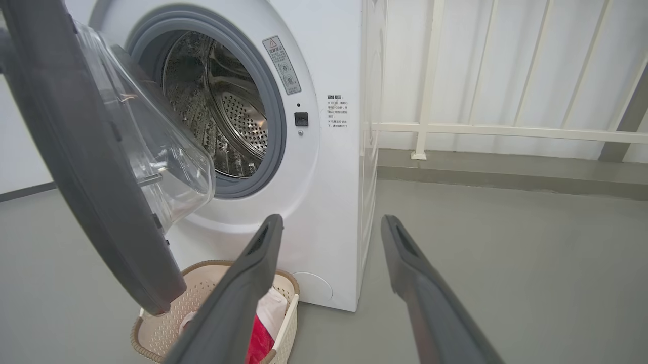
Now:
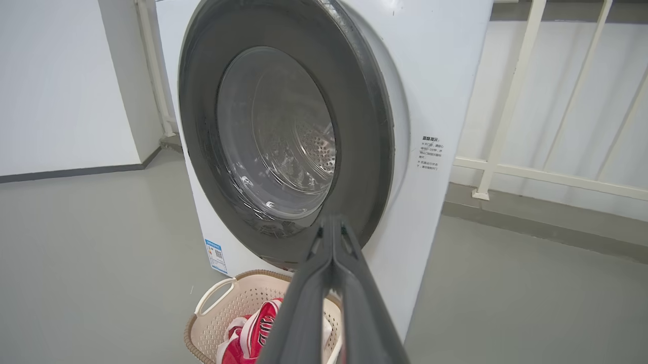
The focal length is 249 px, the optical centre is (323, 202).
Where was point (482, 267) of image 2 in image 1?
[425, 220]
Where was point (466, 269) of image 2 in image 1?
[411, 225]
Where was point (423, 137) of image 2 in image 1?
[328, 96]
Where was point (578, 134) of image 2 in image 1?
[495, 86]
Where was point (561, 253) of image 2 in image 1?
[493, 195]
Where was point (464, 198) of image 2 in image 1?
[404, 161]
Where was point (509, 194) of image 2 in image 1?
[445, 151]
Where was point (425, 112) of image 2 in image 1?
[324, 71]
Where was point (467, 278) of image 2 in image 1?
[412, 232]
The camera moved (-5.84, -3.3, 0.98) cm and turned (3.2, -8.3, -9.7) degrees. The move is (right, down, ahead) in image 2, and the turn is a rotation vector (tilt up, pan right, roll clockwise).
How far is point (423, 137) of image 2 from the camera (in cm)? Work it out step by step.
Match in image 1: (328, 96)
Lens distortion: small
With the camera's turn undone = (328, 96) rotated by (-3.2, 8.3, 9.7) degrees = (380, 116)
Shift in x = 380 − 423 = -43 px
Pixels from centre = 380 − 323 = 57 px
Depth = (focal length × move right − pixels from centre × move ahead) ÷ shift = (249 × (-5.84) − 57 × 0.98) ÷ (-43) = (-1454.16 − 55.86) ÷ (-43) = -1510.02 ÷ (-43) = 35.1 cm
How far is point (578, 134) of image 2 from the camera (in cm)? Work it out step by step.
Match in image 1: (495, 86)
Lens distortion: too large to triangulate
Depth by eye ≈ 100.1 cm
